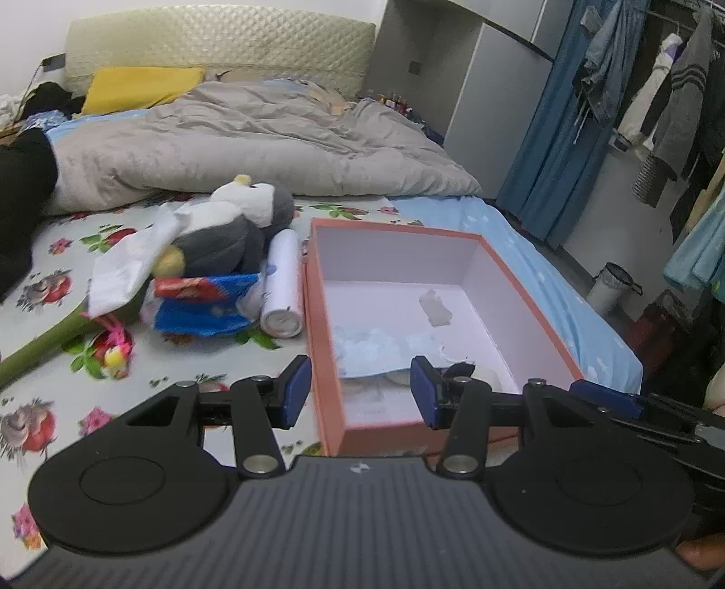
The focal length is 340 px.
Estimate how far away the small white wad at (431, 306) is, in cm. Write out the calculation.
True size ≈ 6.9 cm
Edge pixels: (422, 293), (446, 325)
Size in pixels = √((446 - 422)² + (325 - 293)²) = 40 px
Depth = focal length · true size / size in pixels = 340 · 6.9 / 40 = 58.6 cm
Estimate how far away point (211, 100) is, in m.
0.933
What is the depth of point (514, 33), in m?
1.428
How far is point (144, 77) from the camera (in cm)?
119.3
